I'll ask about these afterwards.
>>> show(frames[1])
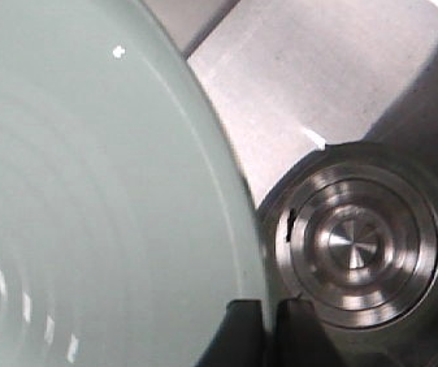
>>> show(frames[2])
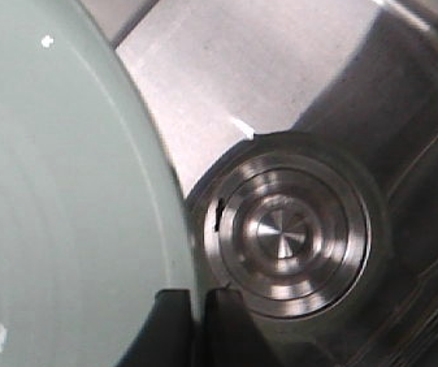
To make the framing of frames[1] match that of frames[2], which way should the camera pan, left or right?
right
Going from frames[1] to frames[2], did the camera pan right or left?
right
